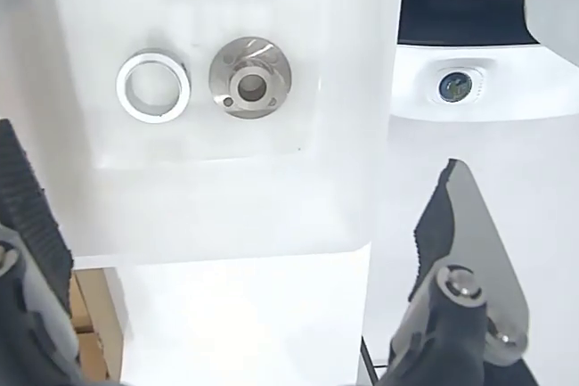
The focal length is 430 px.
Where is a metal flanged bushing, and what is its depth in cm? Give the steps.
Pixel: (248, 78)
Edges: (209, 77), (290, 77)
Size in pixels = 290 - 209 = 81 px
Physical size: about 5.4 cm
Distance = focal length * physical size / size in pixels = 430 * 5.4 / 81 = 28.7 cm
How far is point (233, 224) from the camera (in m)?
0.272
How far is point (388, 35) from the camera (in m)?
0.191
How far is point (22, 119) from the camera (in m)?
0.227
